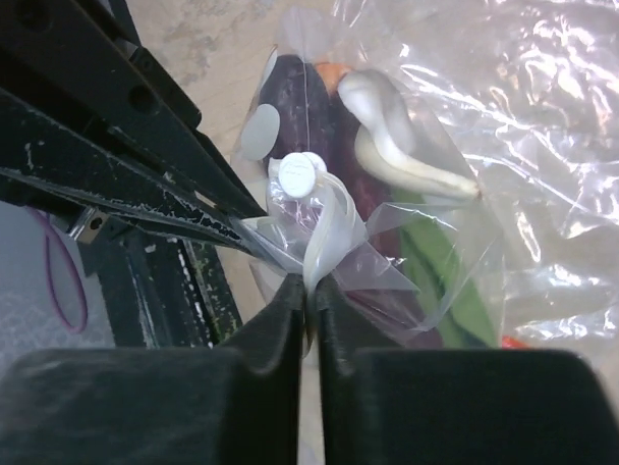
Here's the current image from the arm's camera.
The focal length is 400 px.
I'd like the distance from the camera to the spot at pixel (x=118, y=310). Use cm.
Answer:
About 40.3 cm from the camera.
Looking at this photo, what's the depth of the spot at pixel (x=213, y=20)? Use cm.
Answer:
The camera is 40.9 cm from the spot at pixel (x=213, y=20).
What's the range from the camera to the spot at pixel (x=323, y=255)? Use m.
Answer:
0.130 m.
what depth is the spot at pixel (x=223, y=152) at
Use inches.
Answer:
Looks like 14.9 in.
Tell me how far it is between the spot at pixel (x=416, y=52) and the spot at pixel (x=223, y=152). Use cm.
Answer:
That's roughly 19.0 cm.
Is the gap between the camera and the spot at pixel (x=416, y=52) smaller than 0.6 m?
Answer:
Yes.
